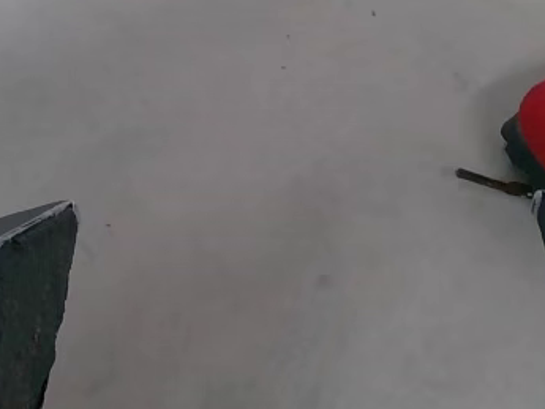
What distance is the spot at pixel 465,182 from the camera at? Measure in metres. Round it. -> Roughly 0.19 metres.
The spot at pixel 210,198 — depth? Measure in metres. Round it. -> Somewhere near 0.18 metres.
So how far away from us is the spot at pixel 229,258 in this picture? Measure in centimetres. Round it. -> Roughly 17 centimetres from the viewpoint.
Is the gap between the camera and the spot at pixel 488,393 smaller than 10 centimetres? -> No
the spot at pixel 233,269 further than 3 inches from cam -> Yes
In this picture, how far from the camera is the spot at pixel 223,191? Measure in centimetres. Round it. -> About 18 centimetres.
